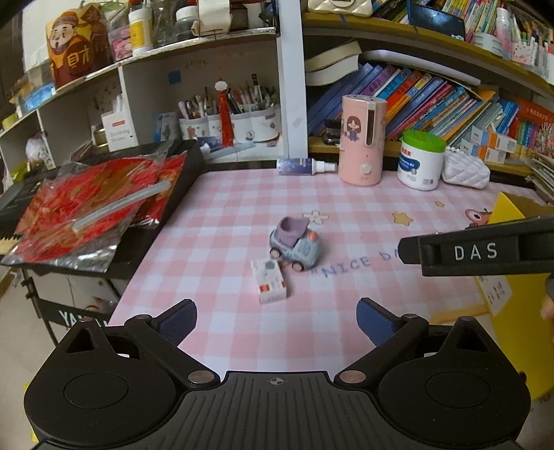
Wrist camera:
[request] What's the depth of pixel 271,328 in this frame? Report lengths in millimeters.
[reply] Roughly 256 mm.
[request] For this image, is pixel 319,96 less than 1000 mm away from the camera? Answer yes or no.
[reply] Yes.
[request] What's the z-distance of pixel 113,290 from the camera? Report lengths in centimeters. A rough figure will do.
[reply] Roughly 101 cm.
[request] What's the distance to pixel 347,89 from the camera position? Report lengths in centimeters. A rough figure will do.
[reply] Roughly 51 cm.
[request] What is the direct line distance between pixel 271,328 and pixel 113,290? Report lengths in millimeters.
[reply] Roughly 1082 mm.
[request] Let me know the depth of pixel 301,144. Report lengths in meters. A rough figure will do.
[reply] Roughly 0.52 m.
